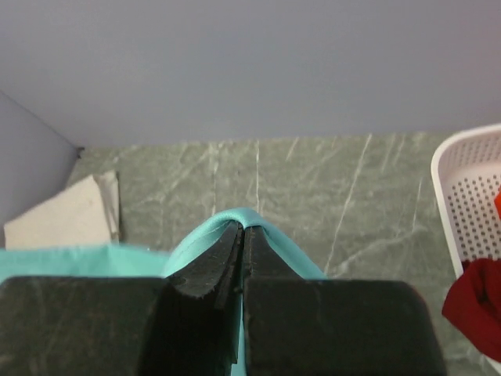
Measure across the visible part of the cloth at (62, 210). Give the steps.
Actual span ≈ 23.2 cm
Edge pixels: (24, 213), (118, 206)
Span in pixels = sqrt((118 - 24)^2 + (213 - 206)^2) = 94 px
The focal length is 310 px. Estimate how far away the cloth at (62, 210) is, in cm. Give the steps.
Depth = focal length * actual span / span in pixels = 310 * 23.2 / 94 = 76.5 cm
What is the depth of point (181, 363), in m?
0.04
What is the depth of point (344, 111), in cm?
58.0
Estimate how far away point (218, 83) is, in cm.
57.3
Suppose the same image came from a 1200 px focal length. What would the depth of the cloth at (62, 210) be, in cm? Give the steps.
Depth = focal length * actual span / span in pixels = 1200 * 23.2 / 94 = 296.2 cm
